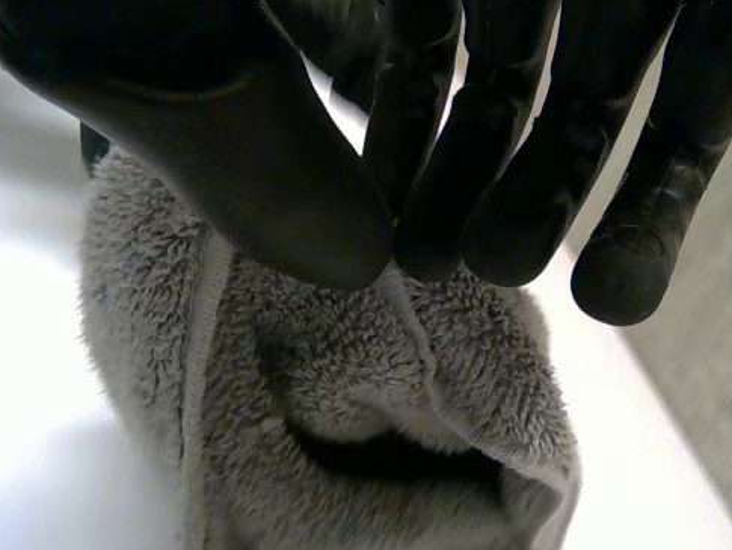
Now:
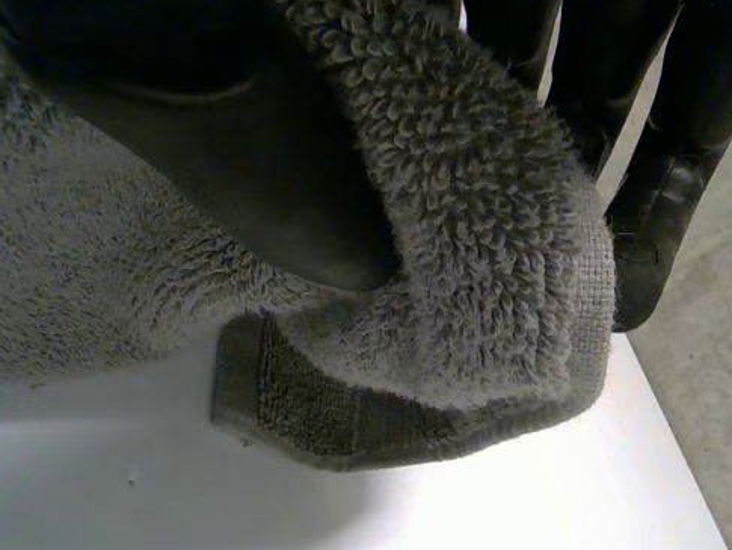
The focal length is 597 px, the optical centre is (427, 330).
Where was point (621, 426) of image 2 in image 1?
[604, 409]
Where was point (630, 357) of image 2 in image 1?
[618, 343]
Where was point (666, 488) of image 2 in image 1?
[657, 464]
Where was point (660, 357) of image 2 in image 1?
[648, 340]
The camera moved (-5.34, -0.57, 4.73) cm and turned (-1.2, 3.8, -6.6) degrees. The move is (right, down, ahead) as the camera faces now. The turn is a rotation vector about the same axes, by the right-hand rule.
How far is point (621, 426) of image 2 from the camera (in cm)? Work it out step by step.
In image 1: (604, 409)
Lens distortion: small
Without the rotation = (604, 409) rotated by (1.2, -3.8, 6.6) degrees = (552, 412)
Shift in x = 552 − 621 = -69 px
Pixels from centre = 552 − 427 = 125 px
Depth = (focal length × move right − pixels from centre × move ahead) / shift = (597 × (-5.34) − 125 × 4.73) / (-69) = (-3187.98 − 591.25) / (-69) = -3779.23 / (-69) = 54.8 cm
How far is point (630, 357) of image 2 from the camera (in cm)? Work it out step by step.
In image 1: (618, 343)
Lens distortion: small
Without the rotation = (618, 343) rotated by (1.2, -3.8, 6.6) degrees = (573, 350)
Shift in x = 573 − 630 = -57 px
Pixels from centre = 573 − 427 = 146 px
Depth = (focal length × move right − pixels from centre × move ahead) / shift = (597 × (-5.34) − 146 × 4.73) / (-57) = (-3187.98 − 690.58) / (-57) = -3878.56 / (-57) = 68.0 cm
